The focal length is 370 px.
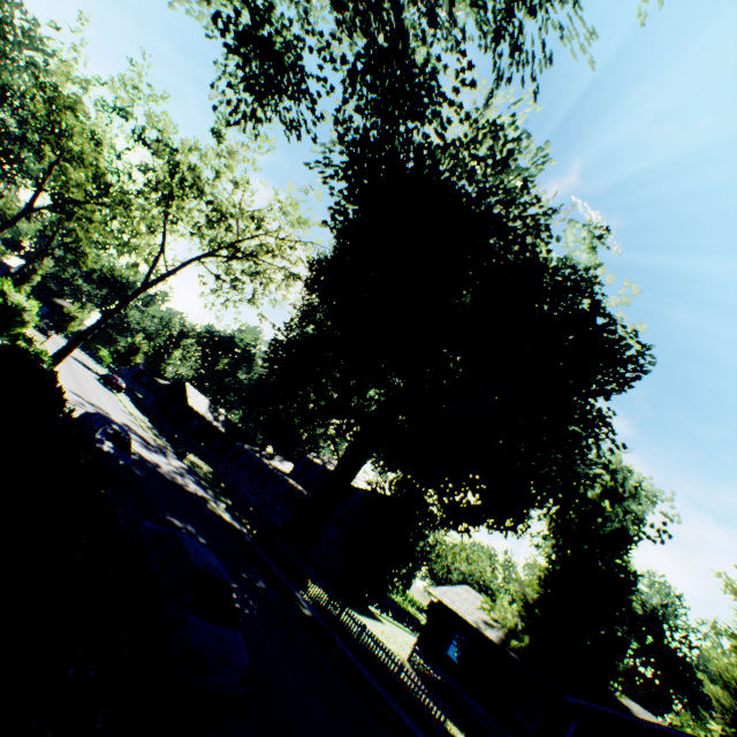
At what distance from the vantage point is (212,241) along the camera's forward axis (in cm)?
2981

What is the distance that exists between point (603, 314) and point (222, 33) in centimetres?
1931

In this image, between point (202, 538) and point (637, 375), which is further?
point (637, 375)

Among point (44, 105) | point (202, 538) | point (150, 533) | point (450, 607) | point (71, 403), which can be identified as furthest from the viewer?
point (44, 105)

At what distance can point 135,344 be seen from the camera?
57781mm

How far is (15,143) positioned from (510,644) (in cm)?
10607

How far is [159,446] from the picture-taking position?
107ft

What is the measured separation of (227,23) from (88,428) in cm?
1532

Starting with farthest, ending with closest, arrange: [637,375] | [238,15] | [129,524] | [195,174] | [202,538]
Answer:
[195,174], [637,375], [202,538], [129,524], [238,15]

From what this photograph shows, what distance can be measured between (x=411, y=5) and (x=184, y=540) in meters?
17.7

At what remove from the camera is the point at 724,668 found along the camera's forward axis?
26.2m

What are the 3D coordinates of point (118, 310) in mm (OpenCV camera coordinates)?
(-20476, -4754, 30125)

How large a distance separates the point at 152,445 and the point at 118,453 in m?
17.8

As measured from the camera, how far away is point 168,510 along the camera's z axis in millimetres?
17000

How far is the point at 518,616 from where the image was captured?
26.5 m

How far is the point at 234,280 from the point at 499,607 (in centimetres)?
3227

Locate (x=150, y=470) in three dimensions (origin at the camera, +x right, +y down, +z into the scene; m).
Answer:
(-12.83, 5.99, 21.67)

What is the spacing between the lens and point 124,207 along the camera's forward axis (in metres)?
28.9

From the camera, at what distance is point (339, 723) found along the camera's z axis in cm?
1027

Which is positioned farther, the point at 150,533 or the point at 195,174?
the point at 195,174

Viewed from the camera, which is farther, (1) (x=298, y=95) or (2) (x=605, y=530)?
(2) (x=605, y=530)

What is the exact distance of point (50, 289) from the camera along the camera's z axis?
76875mm

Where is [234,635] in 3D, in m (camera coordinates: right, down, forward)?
(-2.82, 5.60, 7.74)
